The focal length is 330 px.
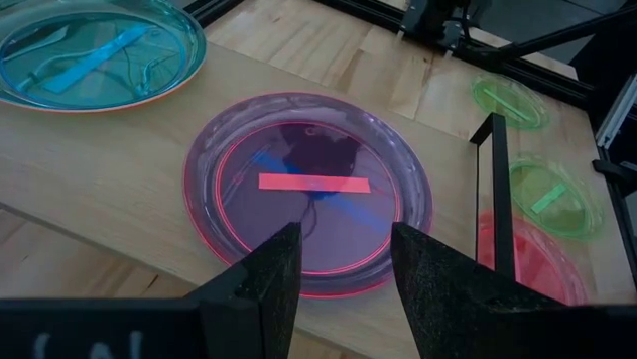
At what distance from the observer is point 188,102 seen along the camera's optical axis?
24.3cm

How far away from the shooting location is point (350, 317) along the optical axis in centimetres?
17.2

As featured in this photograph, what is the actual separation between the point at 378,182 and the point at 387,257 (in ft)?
0.200

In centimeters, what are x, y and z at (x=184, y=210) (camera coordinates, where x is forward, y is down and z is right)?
(19.1, 1.8, -7.8)

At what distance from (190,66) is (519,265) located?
0.424m

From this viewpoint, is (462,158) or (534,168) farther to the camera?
(534,168)

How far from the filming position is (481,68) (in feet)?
2.239

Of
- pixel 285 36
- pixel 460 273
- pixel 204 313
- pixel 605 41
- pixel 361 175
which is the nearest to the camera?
pixel 204 313

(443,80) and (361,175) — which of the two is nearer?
(361,175)

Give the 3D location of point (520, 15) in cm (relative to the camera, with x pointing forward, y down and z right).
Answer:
(305.9, -155.2, 191.6)

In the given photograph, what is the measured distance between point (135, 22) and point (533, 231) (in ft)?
1.684

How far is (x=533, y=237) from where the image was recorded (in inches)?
16.66

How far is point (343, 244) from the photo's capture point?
0.646 ft

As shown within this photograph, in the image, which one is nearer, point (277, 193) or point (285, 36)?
point (277, 193)

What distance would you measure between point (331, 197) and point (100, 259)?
0.234 m

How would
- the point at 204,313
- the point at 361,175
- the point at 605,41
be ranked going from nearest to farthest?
the point at 204,313 < the point at 361,175 < the point at 605,41

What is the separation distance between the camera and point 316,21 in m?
0.654

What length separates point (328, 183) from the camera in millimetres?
223

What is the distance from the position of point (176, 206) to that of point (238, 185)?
0.123ft

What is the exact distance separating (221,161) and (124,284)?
6.86 inches

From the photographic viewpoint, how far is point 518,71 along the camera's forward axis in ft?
2.230

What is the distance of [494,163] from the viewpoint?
0.723ft

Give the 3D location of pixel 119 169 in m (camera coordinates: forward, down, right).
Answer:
(0.197, -0.006, -0.120)
